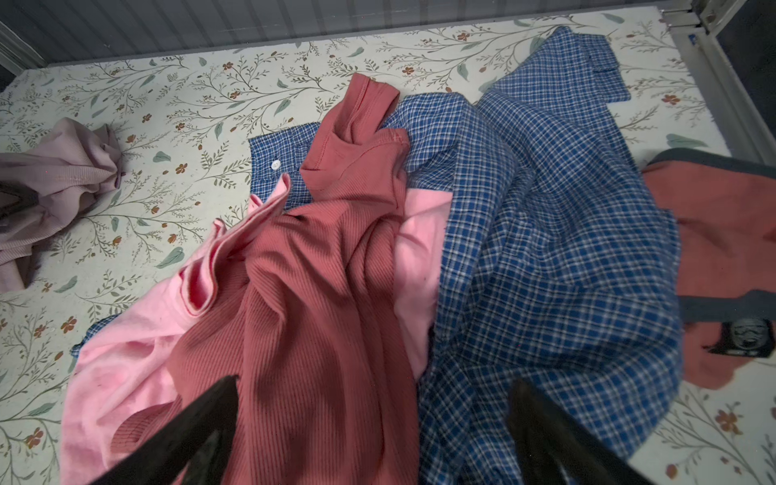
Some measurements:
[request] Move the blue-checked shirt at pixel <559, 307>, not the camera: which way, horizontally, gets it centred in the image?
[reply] left
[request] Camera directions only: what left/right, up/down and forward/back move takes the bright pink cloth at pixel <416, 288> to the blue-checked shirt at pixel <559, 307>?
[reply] right 76 mm, down 7 mm, back 12 mm
